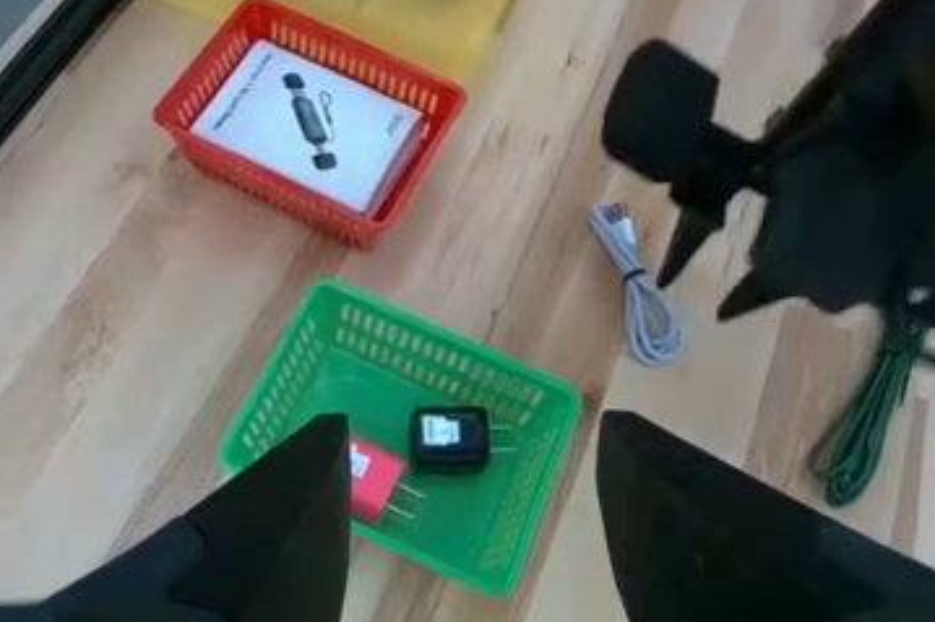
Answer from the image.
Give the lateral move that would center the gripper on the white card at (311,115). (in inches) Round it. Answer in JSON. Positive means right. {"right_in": -3}
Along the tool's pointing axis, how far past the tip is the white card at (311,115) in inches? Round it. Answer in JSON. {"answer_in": 17}
